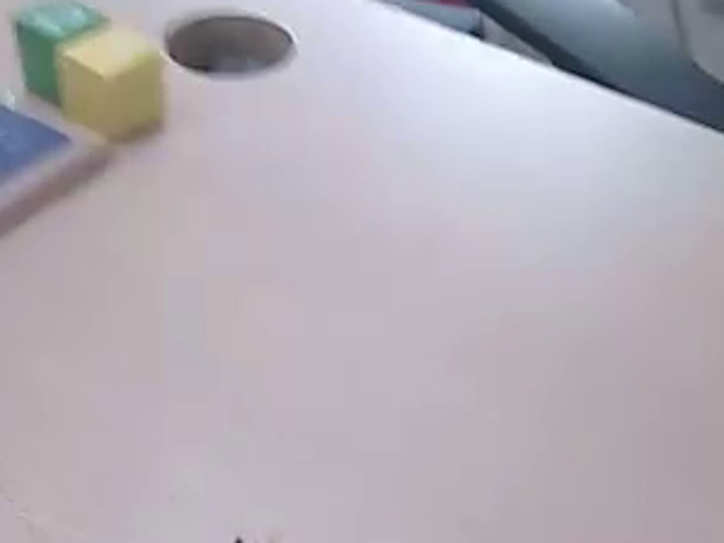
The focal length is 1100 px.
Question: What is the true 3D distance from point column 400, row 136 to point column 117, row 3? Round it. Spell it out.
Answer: Eighteen centimetres.

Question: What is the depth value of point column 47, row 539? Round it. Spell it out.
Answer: Thirty-one centimetres.

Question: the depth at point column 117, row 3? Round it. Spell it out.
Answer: Fifty-seven centimetres.

